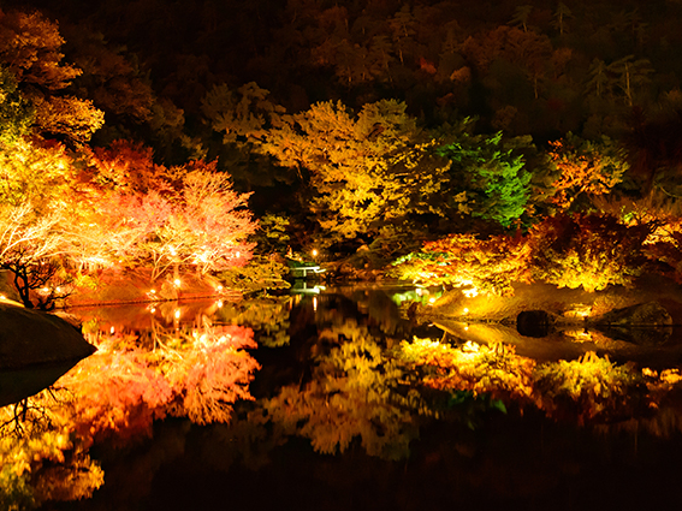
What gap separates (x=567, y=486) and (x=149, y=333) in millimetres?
9363

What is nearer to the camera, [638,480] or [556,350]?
[638,480]

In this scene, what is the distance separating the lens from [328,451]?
5.17 m

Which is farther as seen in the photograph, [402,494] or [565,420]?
[565,420]

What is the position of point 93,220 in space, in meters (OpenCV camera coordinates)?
(-7.37, -1.04, 18.76)

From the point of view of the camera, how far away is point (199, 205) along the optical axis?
2204 cm

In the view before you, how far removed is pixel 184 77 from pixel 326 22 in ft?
52.0

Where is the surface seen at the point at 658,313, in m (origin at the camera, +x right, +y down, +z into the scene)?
(6.19, 1.13, 12.34)

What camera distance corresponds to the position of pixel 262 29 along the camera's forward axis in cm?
4404

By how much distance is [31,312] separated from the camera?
936cm

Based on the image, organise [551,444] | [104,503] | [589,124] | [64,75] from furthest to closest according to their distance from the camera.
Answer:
[589,124] > [64,75] > [551,444] > [104,503]

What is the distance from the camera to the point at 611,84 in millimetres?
48381

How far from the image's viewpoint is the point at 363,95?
41289 millimetres

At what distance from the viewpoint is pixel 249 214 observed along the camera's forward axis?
2456cm

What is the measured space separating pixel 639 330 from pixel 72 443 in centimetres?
1035

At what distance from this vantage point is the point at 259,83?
131 ft

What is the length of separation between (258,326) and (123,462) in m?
8.59

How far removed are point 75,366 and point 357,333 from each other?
17.3ft

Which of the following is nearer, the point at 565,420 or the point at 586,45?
the point at 565,420

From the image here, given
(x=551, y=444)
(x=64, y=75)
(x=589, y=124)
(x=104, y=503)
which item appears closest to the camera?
(x=104, y=503)

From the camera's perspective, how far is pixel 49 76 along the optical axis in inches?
757

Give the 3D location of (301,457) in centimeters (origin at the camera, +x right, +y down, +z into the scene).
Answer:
(-32, 160, 501)

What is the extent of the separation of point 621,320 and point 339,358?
6304mm
